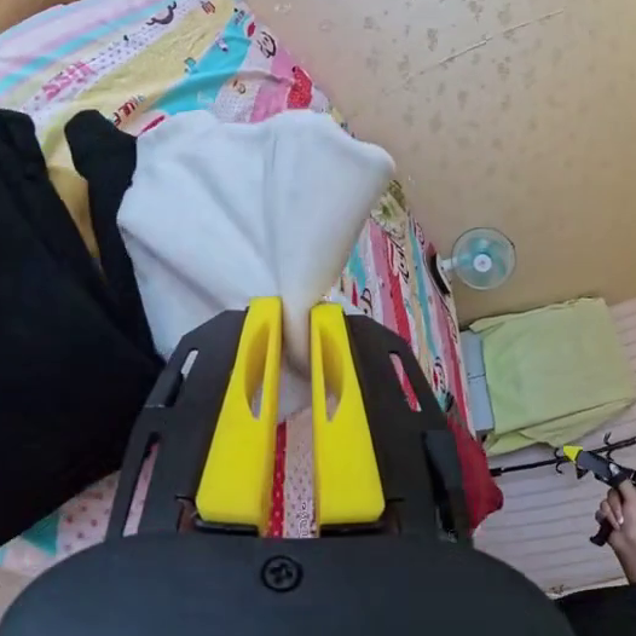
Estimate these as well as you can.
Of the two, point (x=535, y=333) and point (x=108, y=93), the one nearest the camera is point (x=108, y=93).
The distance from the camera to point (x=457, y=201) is 175 cm.
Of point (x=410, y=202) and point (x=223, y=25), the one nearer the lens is point (x=223, y=25).
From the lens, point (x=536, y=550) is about 204 cm away.
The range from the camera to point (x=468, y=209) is 179 cm.
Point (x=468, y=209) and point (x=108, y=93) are 184 cm apart.
